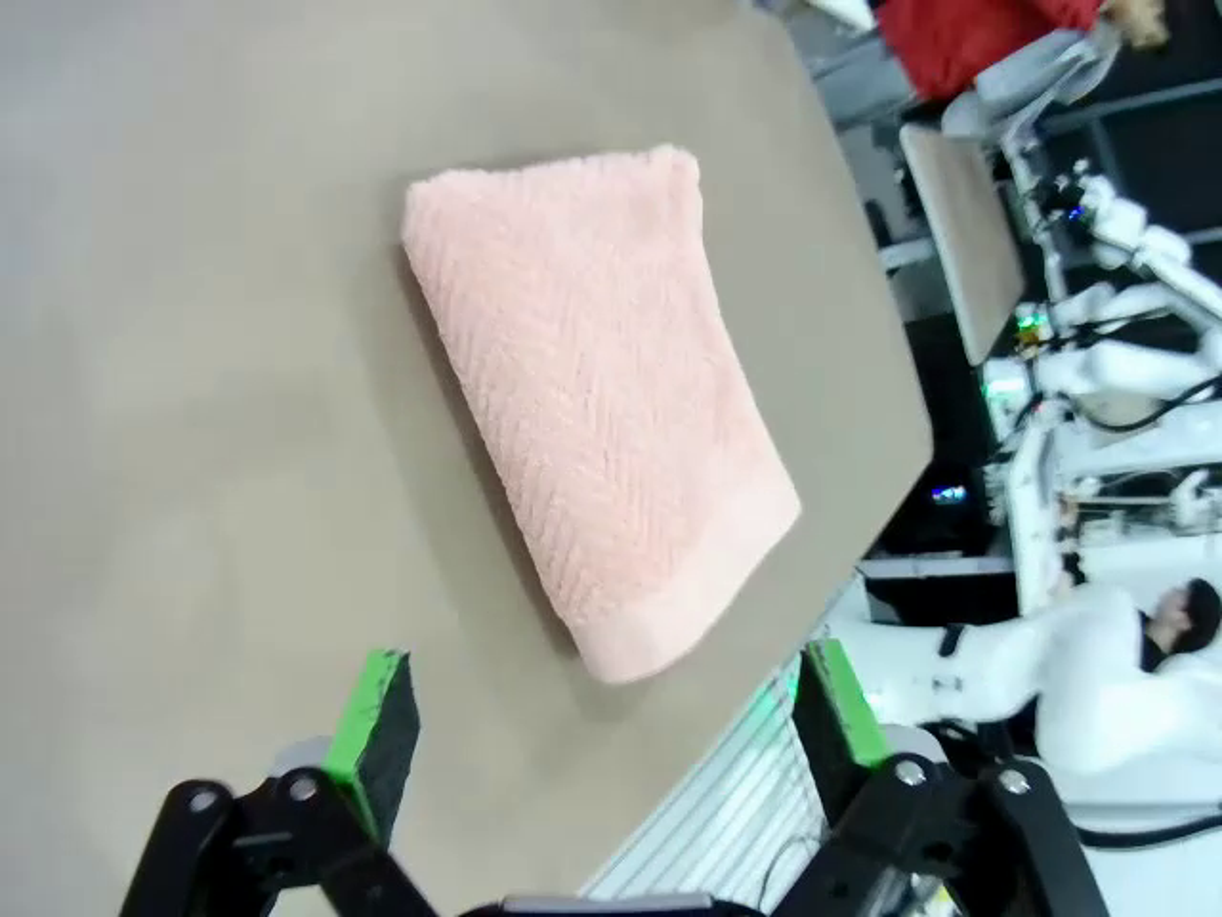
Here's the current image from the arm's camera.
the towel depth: 13 in.
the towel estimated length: 10 in.
